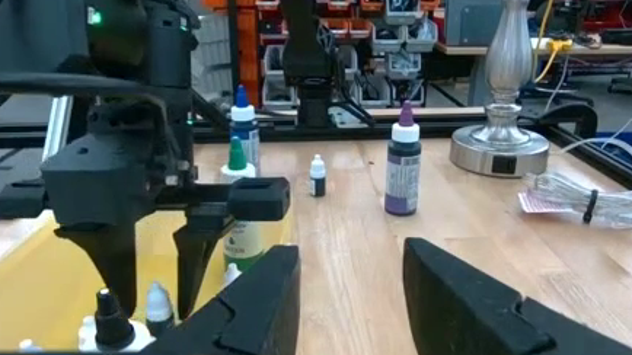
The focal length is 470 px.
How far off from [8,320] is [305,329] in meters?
0.197

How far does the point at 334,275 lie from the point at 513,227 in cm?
20.2

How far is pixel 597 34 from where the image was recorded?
2.403 meters

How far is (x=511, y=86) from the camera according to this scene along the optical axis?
59.1 centimetres

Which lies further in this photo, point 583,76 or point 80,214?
point 583,76

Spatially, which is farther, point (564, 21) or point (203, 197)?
point (564, 21)

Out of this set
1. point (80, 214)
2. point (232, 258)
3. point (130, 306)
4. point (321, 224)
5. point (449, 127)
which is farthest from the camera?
point (449, 127)

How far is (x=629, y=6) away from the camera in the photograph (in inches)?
122.00

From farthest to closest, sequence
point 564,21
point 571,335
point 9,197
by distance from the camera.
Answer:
point 564,21
point 9,197
point 571,335

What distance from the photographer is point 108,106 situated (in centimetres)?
26.6

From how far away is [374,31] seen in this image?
86.71 inches

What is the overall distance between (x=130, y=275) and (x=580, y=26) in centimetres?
294.1

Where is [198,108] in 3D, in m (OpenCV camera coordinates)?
(-0.180, -0.106, 0.716)

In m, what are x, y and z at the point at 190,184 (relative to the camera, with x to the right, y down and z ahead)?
(-0.080, 0.004, 0.296)

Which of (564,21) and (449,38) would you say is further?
(564,21)

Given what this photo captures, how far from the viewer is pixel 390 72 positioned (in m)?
2.217

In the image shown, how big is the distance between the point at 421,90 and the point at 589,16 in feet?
4.139

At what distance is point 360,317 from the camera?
1.157 feet

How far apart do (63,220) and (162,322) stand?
0.300ft

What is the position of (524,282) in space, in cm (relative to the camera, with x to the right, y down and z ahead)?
(17.3, 8.8, 39.3)

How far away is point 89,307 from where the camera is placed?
361 mm

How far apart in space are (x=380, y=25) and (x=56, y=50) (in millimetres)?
2150

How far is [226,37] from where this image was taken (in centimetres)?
260.5
